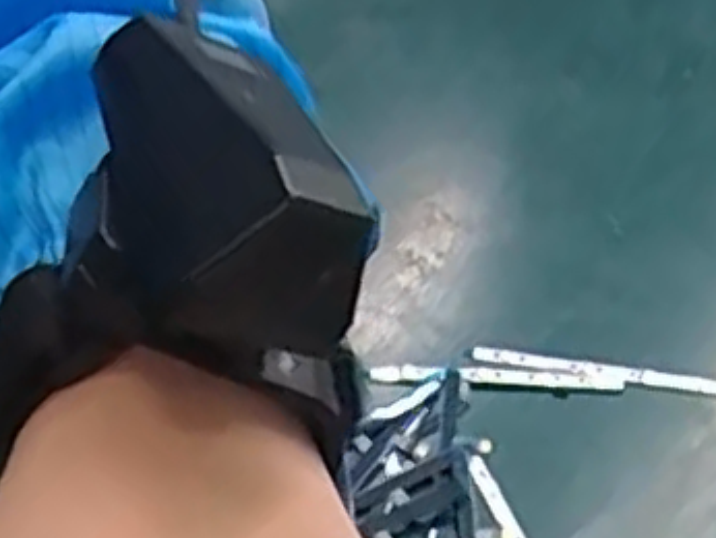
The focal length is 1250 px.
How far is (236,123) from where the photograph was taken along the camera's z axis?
0.657ft

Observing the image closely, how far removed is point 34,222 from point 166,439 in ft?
0.211

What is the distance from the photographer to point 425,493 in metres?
0.269

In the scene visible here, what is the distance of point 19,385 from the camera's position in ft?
0.766

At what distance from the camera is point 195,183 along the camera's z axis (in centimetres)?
20.1

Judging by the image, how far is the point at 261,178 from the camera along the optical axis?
0.192 meters

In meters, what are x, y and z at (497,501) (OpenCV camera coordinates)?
(0.030, 0.050, 0.269)

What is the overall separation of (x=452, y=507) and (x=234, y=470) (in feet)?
0.228

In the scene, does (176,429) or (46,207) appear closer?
(176,429)

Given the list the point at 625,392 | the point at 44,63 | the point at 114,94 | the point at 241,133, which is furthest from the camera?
the point at 625,392

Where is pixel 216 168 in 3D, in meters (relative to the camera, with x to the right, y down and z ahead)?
(-0.023, -0.016, 0.199)

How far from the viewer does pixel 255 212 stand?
19.1 cm

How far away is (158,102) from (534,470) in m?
0.120

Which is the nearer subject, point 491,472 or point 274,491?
point 274,491

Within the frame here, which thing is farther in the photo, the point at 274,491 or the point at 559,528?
the point at 559,528

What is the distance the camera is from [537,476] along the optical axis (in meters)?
0.277

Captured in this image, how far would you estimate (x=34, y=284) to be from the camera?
0.232 meters

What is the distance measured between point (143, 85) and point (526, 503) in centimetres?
12.1

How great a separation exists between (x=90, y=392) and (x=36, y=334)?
0.74 inches

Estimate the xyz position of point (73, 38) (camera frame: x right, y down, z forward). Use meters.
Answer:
(-0.058, -0.047, 0.253)

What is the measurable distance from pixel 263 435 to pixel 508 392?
87mm

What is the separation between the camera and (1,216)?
0.250m

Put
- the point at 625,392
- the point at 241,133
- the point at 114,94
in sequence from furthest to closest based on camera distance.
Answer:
the point at 625,392, the point at 114,94, the point at 241,133
